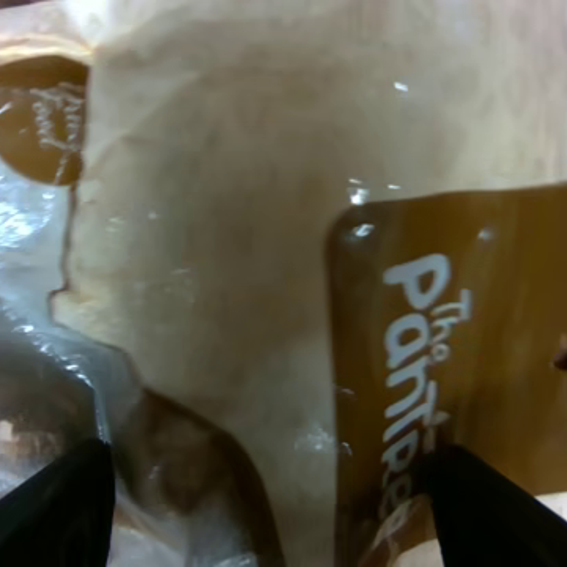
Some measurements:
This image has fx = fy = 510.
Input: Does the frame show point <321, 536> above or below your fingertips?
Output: Point <321, 536> appears below the fingertips in the frame.
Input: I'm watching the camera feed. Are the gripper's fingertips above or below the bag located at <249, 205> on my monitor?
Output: In the photo, the gripper's fingertips are below the bag located at <249, 205>.
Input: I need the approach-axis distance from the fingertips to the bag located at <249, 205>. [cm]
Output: Something like 1.5 centimeters.
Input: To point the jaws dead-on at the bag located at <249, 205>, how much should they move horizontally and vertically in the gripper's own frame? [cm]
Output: It's 0.5 centimeters to the left and 4.6 centimeters up in the gripper's frame.
